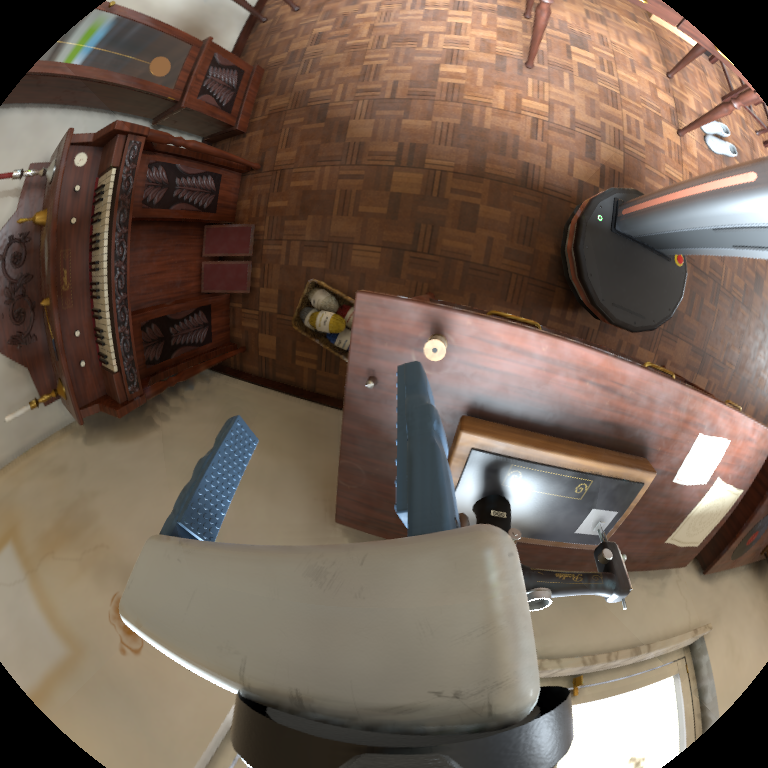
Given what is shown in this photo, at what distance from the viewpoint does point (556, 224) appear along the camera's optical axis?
82.9 cm

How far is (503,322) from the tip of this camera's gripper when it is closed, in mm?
323

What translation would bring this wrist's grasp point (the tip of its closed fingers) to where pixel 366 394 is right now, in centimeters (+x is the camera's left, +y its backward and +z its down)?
(4.0, -36.3, 1.8)

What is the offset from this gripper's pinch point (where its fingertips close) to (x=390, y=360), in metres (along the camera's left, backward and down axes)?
(-0.001, -0.328, -0.038)

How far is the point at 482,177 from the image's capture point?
0.840 meters

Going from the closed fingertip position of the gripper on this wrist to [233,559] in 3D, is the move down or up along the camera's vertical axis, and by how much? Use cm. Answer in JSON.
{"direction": "down", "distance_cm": 4.6}

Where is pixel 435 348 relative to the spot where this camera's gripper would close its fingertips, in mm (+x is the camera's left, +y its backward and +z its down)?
(-63, -258, -50)

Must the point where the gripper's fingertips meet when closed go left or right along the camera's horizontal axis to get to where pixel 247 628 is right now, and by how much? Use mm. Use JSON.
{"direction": "left", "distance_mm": 38}

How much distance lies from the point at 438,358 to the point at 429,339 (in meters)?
0.039

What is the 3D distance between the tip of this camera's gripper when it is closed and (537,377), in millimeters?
358

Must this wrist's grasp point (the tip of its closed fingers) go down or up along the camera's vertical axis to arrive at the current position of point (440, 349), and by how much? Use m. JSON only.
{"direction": "up", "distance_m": 0.048}

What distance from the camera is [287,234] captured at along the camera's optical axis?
3.672ft

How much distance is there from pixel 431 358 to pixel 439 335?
1.82 inches

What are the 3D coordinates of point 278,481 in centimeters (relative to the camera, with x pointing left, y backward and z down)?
(33.2, -82.1, 30.7)

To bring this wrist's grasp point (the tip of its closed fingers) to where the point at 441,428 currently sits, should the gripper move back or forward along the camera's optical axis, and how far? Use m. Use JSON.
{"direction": "back", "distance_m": 0.040}

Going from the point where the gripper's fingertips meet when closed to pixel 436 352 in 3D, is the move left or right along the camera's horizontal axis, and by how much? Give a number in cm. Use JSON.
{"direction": "right", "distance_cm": 6.5}

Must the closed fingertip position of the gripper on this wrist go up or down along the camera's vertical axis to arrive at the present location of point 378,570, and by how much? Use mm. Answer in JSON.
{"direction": "down", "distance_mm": 35}

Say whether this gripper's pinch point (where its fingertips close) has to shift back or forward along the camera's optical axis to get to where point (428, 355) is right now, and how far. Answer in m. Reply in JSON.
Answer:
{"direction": "forward", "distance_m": 0.265}

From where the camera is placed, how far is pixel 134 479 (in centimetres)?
64.1

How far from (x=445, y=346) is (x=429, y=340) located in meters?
0.024
